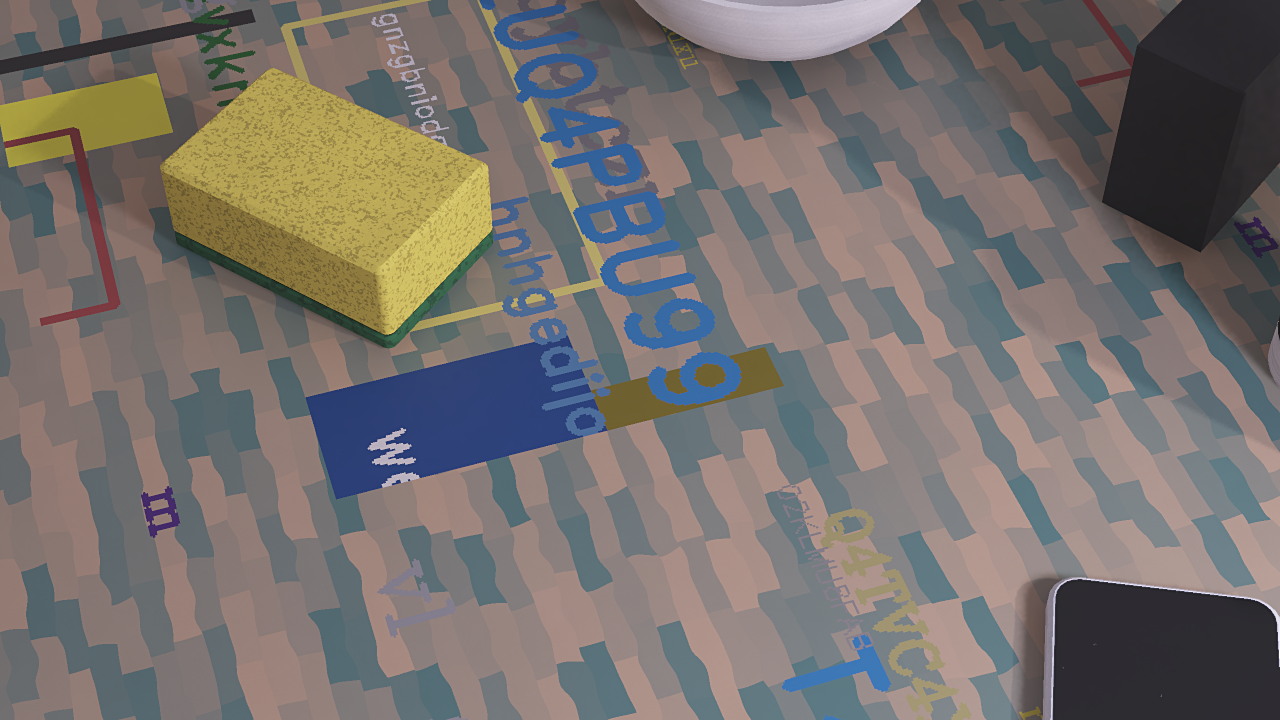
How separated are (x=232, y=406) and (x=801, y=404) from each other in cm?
18.8

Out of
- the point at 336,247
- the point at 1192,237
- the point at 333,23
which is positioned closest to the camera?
the point at 336,247

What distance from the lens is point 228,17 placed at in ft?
2.792

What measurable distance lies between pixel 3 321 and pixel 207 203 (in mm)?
82

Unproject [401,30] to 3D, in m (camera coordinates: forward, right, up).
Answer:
(0.846, -0.092, 0.128)

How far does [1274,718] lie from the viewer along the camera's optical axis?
0.631 meters

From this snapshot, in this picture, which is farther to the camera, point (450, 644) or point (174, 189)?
point (174, 189)

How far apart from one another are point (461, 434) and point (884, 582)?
0.479 ft

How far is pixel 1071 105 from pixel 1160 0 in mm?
75

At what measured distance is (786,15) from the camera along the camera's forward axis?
774 mm

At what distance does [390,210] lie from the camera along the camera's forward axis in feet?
2.380

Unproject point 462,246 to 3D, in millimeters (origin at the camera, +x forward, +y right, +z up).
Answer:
(748, -61, 39)

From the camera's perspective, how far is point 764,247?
2.522ft

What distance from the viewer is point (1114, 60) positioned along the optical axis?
835mm

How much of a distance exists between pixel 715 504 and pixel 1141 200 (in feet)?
0.653

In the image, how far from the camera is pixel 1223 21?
735 millimetres

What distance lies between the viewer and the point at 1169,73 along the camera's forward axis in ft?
2.382

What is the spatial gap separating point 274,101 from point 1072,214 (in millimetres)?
285

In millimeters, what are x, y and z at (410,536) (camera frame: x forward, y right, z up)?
(684, -72, -55)

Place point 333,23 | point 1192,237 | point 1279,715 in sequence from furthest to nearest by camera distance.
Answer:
1. point 333,23
2. point 1192,237
3. point 1279,715

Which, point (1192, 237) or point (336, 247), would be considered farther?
point (1192, 237)

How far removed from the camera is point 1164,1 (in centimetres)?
85.8

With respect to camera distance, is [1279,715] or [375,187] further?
[375,187]
